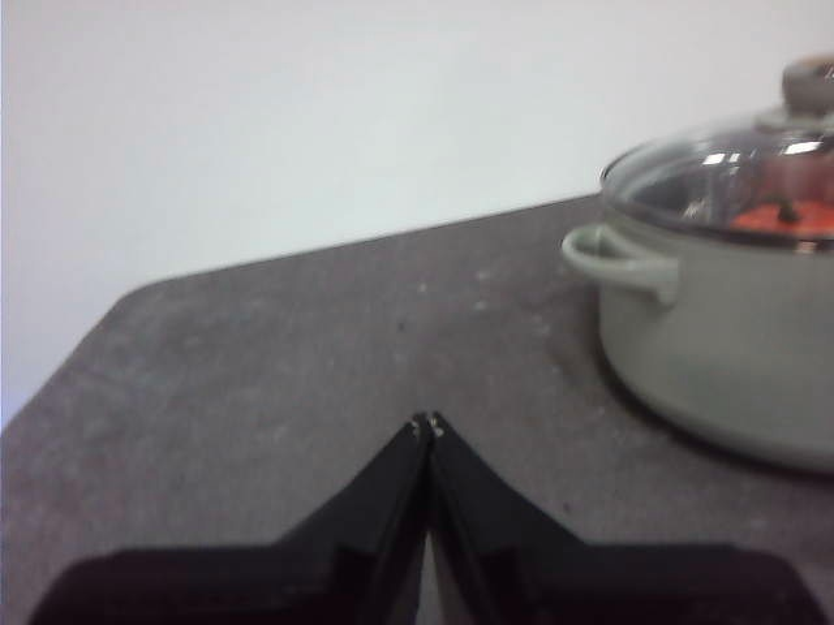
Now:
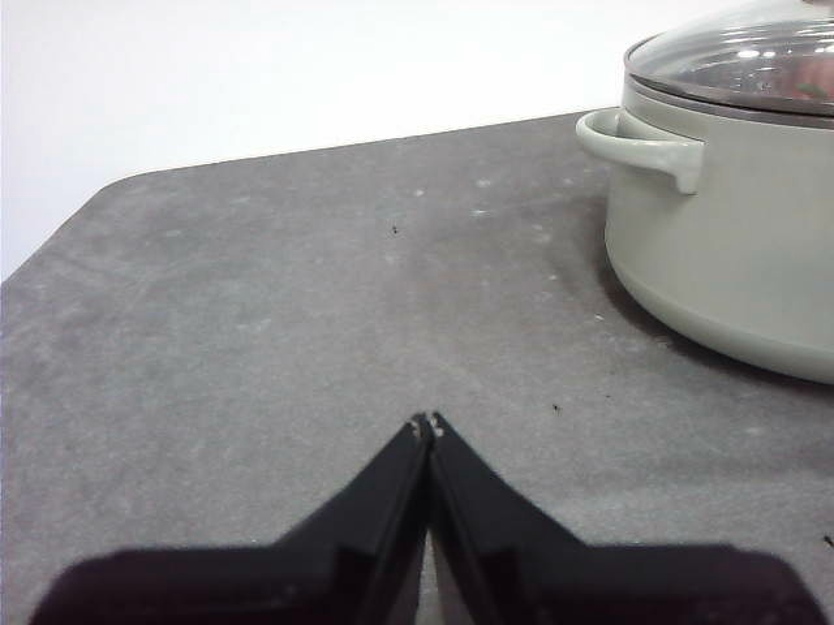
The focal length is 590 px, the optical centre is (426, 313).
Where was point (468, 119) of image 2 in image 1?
[465, 211]
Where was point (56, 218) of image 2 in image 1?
[77, 326]
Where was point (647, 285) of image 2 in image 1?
[642, 383]
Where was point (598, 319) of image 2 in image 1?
[601, 413]
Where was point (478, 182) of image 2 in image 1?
[478, 275]
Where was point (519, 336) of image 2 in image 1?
[526, 434]
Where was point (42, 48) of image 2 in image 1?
[65, 172]
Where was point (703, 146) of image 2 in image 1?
[677, 263]
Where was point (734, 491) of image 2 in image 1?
hidden
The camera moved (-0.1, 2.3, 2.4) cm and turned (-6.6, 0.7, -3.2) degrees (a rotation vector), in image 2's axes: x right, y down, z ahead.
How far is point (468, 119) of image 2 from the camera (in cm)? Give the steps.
Same point in image 1: (465, 211)
Lens distortion: small
Without the rotation = (465, 211) rotated by (6.6, -0.7, 3.2) degrees = (466, 142)
Parallax in y = 142 - 119 = 23 px
Pixels from centre = 142 - 313 = -171 px
Depth = (focal length * move down - pixels from centre * move ahead) / parallax = (590 * 2.3 - (-171) * 2.4) / 23 = (1357 - (-410.4)) / 23 = 1767.4 / 23 = 76.8 cm
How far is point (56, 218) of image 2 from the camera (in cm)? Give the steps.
Same point in image 1: (77, 326)
Lens distortion: small
Without the rotation = (77, 326) rotated by (6.6, -0.7, 3.2) degrees = (67, 238)
Parallax in y = 238 - 218 = 20 px
Pixels from centre = 238 - 313 = -75 px
Depth = (focal length * move down - pixels from centre * move ahead) / parallax = (590 * 2.3 - (-75) * 2.4) / 20 = (1357 - (-180)) / 20 = 1537 / 20 = 76.8 cm
